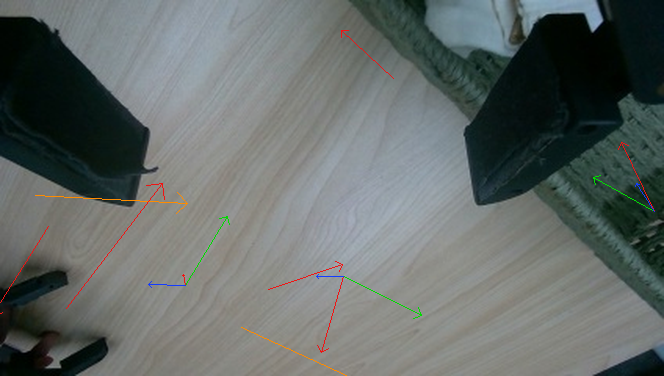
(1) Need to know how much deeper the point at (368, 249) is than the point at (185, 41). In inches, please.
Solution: 2.9 inches.
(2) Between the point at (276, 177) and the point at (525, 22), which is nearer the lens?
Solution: The point at (525, 22).
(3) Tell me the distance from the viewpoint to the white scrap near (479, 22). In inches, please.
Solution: 6.3 inches.
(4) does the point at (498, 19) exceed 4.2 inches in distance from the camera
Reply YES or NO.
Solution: YES.
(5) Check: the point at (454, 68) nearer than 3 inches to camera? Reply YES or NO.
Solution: NO.
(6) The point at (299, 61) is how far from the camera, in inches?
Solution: 8.8 inches.
